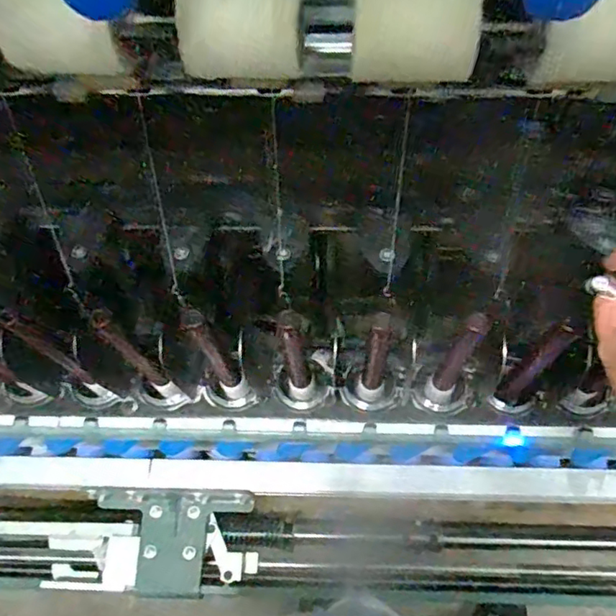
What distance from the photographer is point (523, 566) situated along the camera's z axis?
118.9 cm

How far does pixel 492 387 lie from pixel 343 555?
817 millimetres

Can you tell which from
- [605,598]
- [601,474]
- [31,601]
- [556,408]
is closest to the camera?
[556,408]

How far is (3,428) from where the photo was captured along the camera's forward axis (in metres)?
0.61

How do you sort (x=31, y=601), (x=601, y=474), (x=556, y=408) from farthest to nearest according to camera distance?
(x=31, y=601) → (x=601, y=474) → (x=556, y=408)

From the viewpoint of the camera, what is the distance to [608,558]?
1.12 meters

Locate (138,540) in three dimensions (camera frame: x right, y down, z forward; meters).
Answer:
(-0.282, 0.387, 0.941)

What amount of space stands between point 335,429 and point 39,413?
12.23 inches

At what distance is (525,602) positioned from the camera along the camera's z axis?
118.4 centimetres

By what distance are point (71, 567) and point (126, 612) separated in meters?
0.37

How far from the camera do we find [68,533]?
3.269 ft

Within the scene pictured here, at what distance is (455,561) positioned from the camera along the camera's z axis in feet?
4.01

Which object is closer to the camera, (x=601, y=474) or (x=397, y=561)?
(x=601, y=474)

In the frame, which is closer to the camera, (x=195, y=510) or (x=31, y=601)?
(x=195, y=510)

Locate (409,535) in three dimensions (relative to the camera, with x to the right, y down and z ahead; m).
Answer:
(0.224, 0.506, 1.237)

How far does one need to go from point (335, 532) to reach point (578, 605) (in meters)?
0.54

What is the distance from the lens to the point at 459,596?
1.22 m

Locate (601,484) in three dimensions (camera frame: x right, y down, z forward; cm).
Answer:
(45.3, 27.3, 85.8)

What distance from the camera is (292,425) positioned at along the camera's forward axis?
579mm

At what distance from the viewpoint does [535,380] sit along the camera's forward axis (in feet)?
1.86

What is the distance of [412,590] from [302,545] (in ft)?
0.86

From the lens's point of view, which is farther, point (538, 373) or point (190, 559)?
point (190, 559)

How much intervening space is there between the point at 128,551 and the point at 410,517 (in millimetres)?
607
